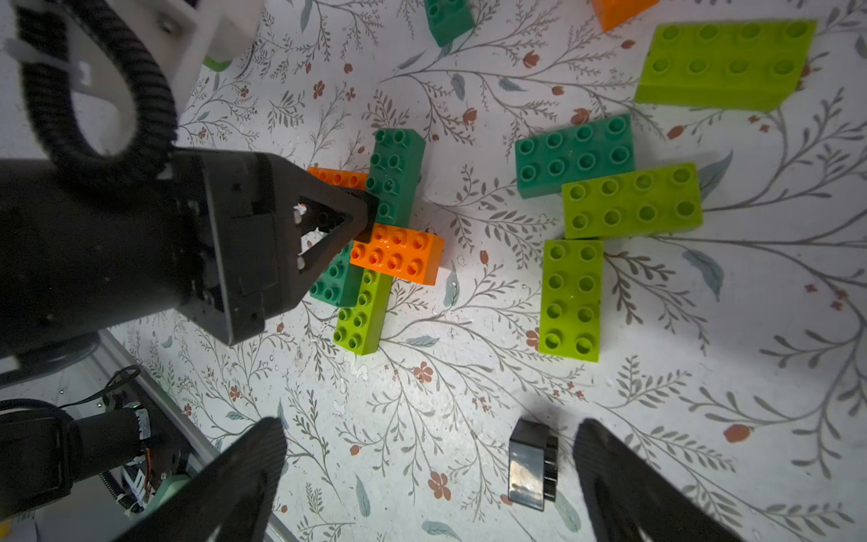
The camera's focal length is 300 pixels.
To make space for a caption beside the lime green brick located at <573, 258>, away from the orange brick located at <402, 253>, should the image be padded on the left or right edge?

right

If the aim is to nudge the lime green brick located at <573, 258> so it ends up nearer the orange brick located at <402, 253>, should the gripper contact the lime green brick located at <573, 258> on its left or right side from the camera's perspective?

right

